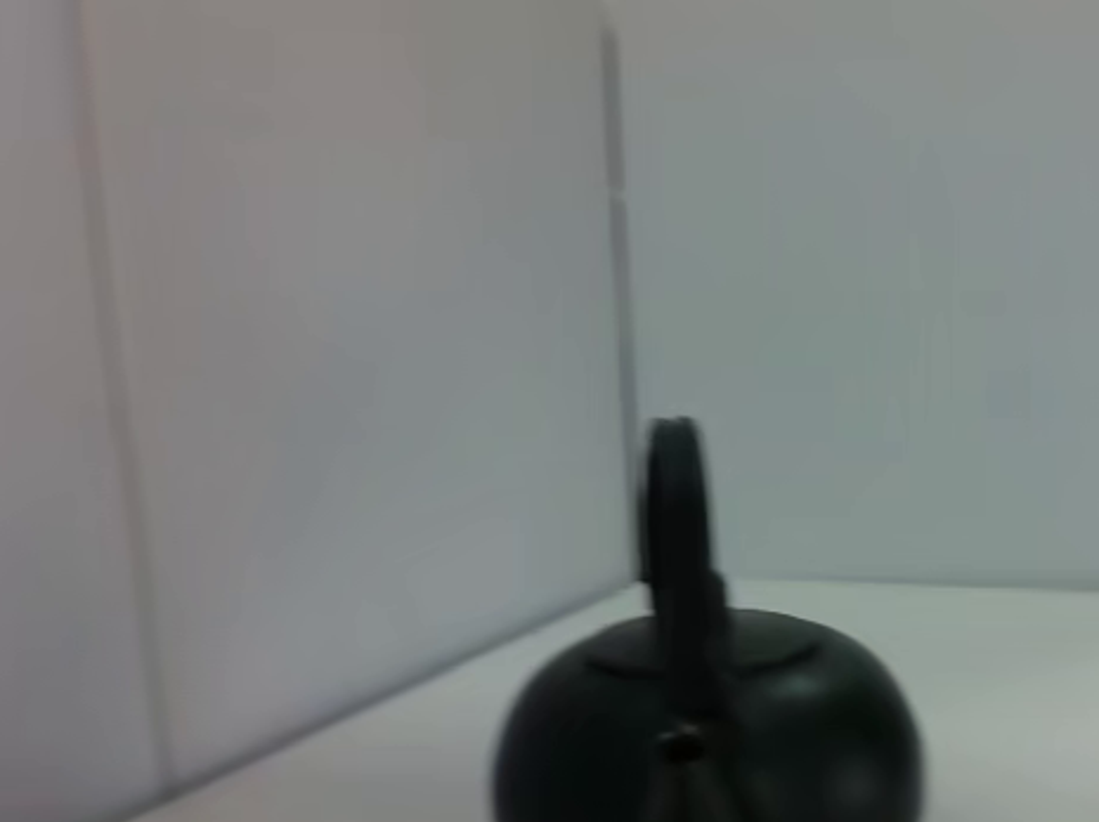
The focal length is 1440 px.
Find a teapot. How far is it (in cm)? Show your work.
Location: (707, 768)
Edges: (571, 649), (918, 821)
Apparent size = √((918 - 571)² + (821 - 649)²) = 387 px
Real size ≈ 11.6 cm
Depth = focal length × real size / apparent size = 1440 × 11.6 / 387 = 43.2 cm
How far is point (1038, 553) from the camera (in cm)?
86.8
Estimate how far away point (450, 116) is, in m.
0.729
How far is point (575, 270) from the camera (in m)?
0.832
